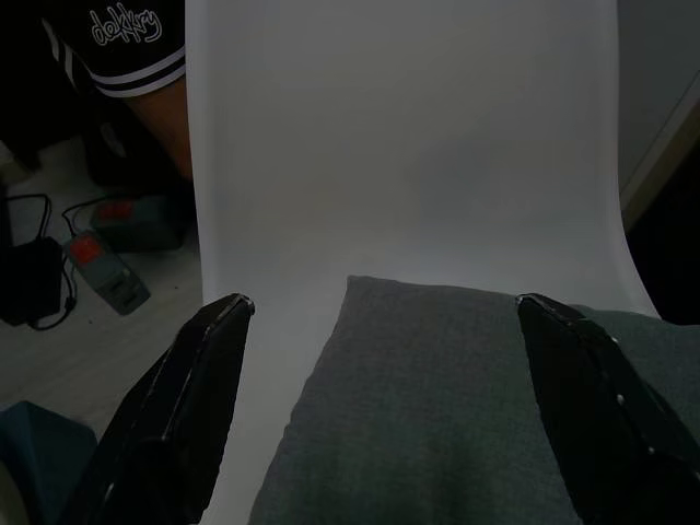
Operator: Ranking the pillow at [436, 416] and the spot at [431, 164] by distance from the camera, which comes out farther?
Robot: spot at [431, 164]
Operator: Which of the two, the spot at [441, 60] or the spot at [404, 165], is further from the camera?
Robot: spot at [404, 165]
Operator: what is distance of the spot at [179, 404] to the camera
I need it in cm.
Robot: 7.0
